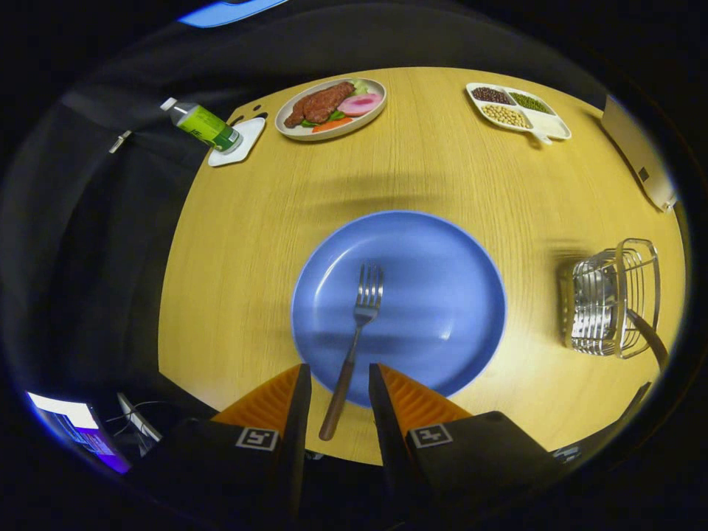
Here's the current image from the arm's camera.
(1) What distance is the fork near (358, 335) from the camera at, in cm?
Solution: 23.0
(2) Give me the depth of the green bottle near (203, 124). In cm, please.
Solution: 30.4
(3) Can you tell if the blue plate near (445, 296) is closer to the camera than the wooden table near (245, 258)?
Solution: Yes
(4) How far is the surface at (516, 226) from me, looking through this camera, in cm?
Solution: 21.3
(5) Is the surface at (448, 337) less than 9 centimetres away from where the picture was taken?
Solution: No
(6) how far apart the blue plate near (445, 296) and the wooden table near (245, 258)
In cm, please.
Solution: 26.1
